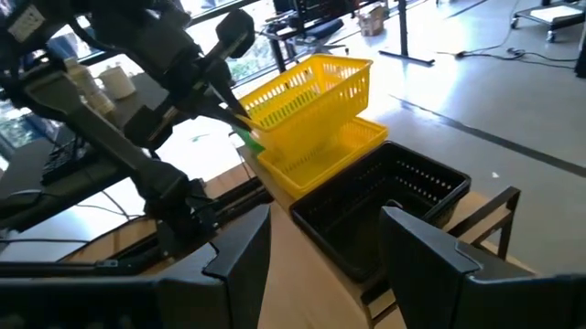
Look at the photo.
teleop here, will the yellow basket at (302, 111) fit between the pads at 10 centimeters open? nope
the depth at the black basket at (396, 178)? around 38.3 centimeters
